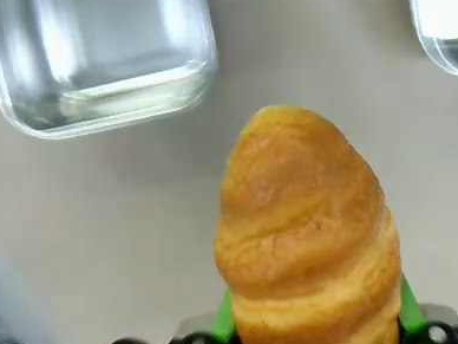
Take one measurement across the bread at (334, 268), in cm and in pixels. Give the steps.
Real span ~ 4.7 cm
Endpoints: (218, 268), (399, 268)
Span in the image = 399 - 218 = 181 px
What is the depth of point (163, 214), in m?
0.300
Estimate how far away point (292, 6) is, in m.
0.249
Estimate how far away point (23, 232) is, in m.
0.303
